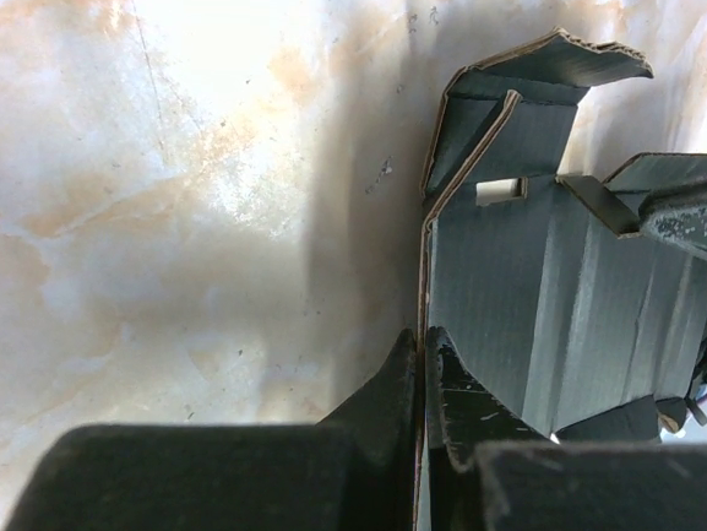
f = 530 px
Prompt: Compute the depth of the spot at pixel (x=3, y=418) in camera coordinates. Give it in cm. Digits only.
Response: 10.6

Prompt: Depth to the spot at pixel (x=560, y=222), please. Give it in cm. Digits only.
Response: 18.9

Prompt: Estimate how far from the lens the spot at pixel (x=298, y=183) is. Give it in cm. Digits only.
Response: 12.4

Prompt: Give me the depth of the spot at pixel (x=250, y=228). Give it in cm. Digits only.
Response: 12.1

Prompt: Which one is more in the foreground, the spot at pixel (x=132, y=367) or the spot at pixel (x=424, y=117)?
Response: spot at pixel (x=132, y=367)

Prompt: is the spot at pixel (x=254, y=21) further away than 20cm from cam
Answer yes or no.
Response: No

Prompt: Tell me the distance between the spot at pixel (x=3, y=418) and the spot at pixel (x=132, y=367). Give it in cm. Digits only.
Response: 2.3

